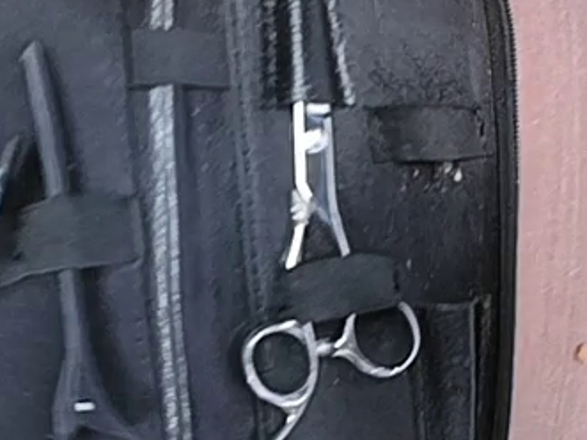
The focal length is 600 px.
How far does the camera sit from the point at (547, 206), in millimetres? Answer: Approximately 236 millimetres
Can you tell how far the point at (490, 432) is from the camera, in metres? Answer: Approximately 0.200 metres
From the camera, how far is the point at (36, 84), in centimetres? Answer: Approximately 14.7 centimetres
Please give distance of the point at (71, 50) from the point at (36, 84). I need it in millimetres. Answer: Approximately 16 millimetres
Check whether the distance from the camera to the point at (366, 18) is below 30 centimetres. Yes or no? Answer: Yes
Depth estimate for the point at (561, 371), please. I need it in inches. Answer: Approximately 9.6 inches
